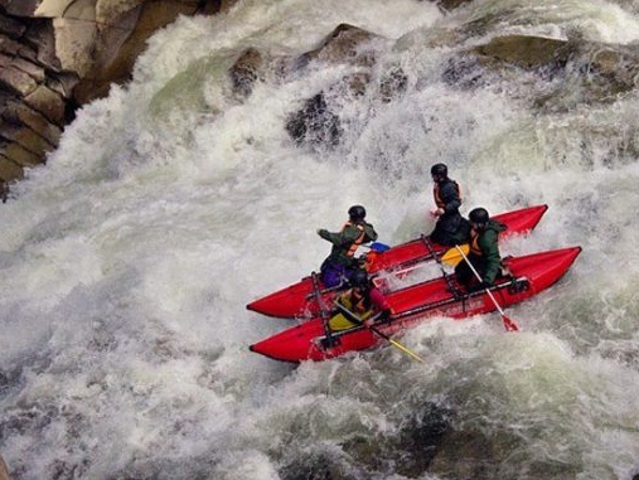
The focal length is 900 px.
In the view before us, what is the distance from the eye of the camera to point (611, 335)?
7.23 m

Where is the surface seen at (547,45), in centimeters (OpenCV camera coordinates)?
(272, -232, 1057)

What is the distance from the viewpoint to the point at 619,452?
6.05m

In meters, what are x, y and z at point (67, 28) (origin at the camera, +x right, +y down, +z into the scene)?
(-3.31, -2.79, 12.11)

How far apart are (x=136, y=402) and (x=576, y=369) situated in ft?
12.2

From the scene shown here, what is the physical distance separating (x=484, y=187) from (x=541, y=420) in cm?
368

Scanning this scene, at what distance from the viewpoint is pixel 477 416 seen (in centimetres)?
666

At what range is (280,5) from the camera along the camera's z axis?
13214 millimetres

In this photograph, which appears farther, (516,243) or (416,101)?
(416,101)

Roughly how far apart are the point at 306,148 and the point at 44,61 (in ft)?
12.7

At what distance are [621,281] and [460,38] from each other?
15.4 ft

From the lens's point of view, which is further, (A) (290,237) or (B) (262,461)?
(A) (290,237)

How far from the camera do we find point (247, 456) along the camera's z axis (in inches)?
269

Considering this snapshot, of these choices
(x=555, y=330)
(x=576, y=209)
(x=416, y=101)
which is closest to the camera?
(x=555, y=330)

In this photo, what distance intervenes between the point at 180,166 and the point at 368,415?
223 inches

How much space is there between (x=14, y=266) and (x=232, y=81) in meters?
3.63

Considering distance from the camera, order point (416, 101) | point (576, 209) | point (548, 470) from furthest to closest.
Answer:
point (416, 101) → point (576, 209) → point (548, 470)

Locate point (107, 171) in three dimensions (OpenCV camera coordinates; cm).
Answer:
(-281, -90, 1215)

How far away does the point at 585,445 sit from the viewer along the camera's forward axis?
613 centimetres

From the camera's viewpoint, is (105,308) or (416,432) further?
(105,308)

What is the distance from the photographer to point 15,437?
7667 mm

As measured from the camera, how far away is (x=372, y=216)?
10.0m

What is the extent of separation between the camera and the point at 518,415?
656cm
